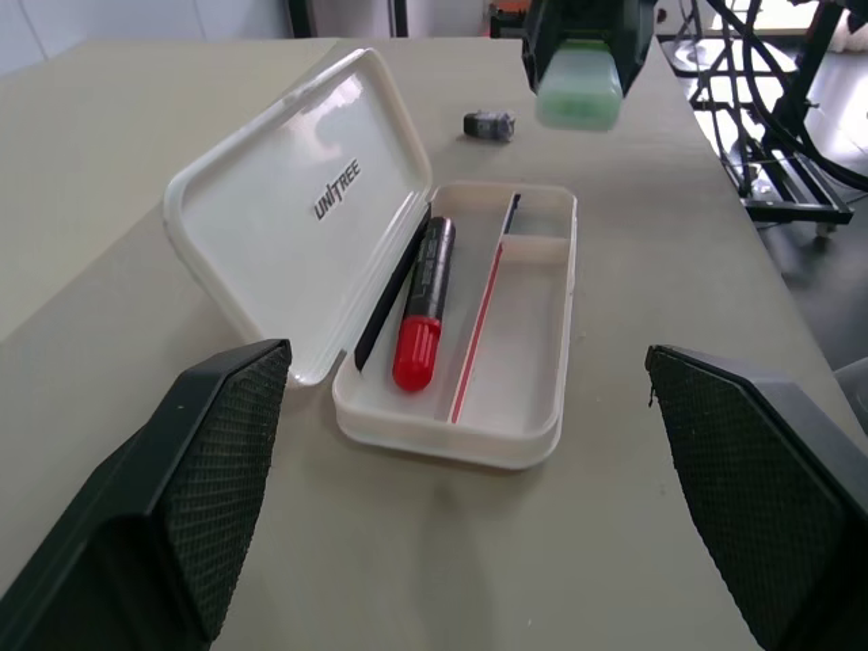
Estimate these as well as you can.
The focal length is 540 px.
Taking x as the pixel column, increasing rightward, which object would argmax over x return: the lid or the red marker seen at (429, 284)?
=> the red marker
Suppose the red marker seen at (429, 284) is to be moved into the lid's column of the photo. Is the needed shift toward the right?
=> no
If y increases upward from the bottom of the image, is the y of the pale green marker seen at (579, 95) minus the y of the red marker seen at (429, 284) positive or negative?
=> positive
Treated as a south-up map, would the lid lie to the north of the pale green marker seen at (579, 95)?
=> yes
